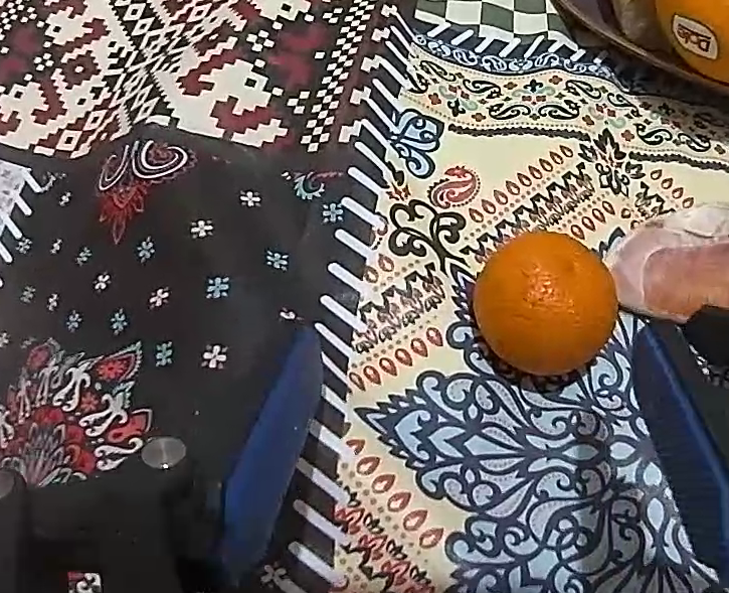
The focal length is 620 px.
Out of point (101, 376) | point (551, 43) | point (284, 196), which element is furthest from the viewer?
point (551, 43)

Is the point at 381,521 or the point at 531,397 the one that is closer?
the point at 381,521

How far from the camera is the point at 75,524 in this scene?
0.074 meters

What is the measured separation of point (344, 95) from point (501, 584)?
5.88 inches

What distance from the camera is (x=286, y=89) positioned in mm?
201

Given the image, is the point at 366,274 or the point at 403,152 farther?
the point at 403,152

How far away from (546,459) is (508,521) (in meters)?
0.021

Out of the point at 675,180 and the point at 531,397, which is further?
the point at 675,180

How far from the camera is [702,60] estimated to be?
178 mm

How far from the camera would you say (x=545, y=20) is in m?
0.233

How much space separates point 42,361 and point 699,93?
264 millimetres

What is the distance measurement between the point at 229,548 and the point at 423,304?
100 mm

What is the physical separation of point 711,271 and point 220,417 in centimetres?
14.5

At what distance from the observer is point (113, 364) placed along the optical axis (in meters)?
0.157

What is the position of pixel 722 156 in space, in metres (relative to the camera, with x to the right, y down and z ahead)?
(0.134, -0.049, 0.200)

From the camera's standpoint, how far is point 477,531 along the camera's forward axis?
13.0 cm

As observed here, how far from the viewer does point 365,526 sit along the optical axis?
5.10 inches

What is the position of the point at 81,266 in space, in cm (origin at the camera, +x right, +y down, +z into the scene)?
(-9.0, -0.6, 18.3)

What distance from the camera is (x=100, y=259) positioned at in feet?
0.589

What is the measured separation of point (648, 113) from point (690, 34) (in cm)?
4.1

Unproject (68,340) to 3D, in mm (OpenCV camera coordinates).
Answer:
(-90, 17, 172)

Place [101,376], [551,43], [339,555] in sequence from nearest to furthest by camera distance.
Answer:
1. [339,555]
2. [101,376]
3. [551,43]

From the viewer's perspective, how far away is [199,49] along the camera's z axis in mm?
206
